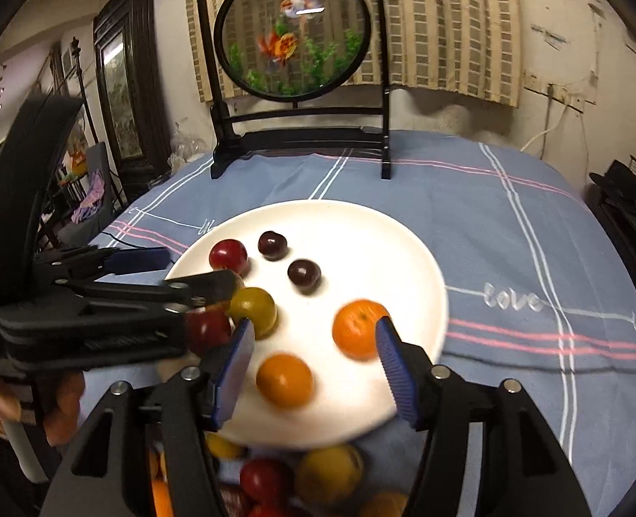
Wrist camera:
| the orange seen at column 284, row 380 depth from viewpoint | 144 millimeters |
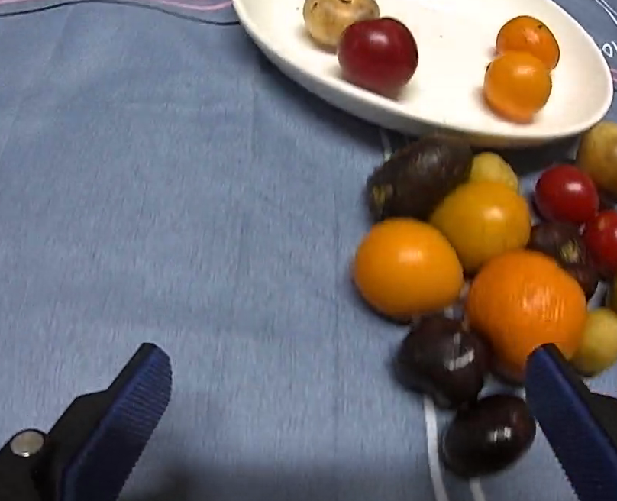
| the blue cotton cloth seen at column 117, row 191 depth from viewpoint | 190 millimeters |
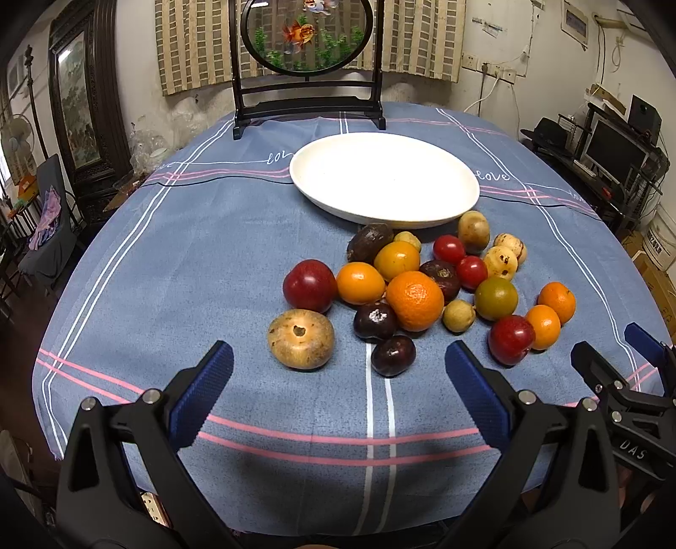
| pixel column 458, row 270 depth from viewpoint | 217 millimeters |
